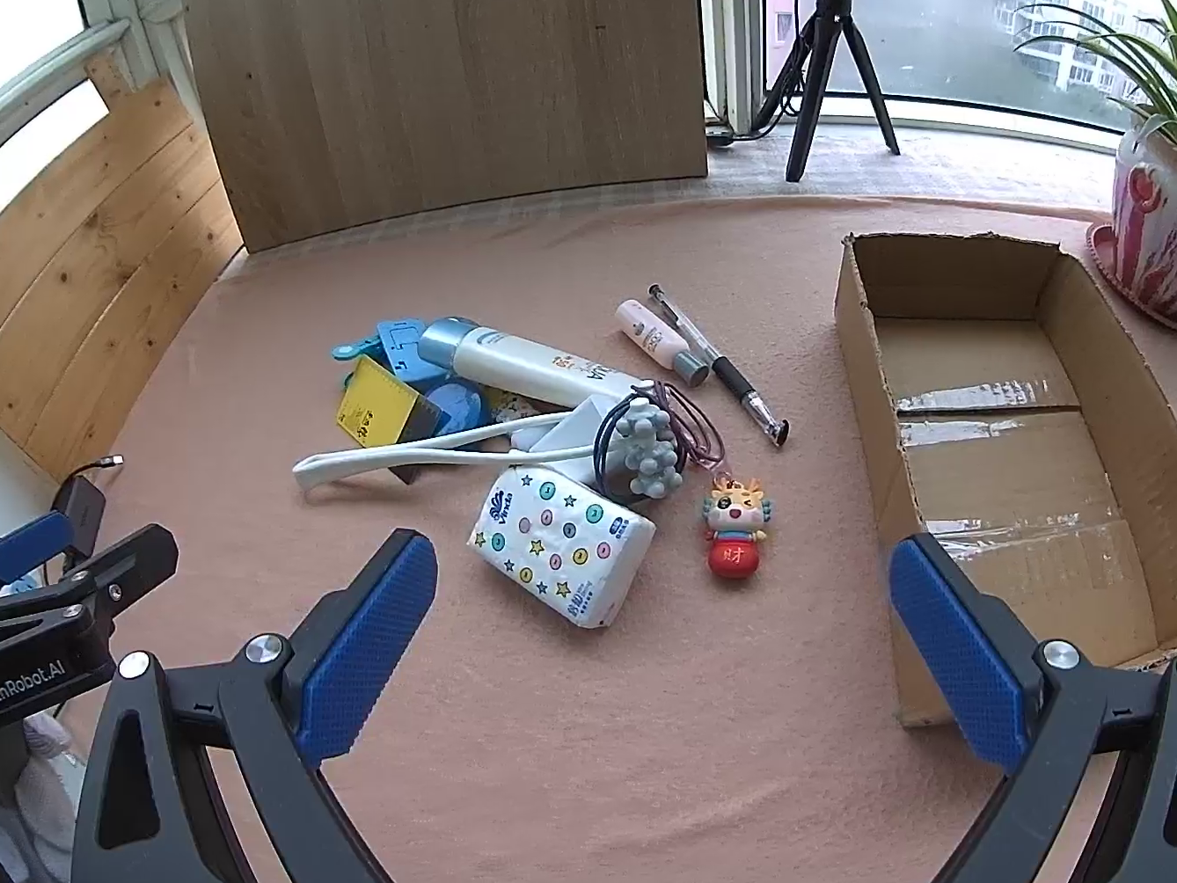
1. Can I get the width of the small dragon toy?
about 0.027 meters
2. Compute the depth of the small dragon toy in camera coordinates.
about 0.241 meters
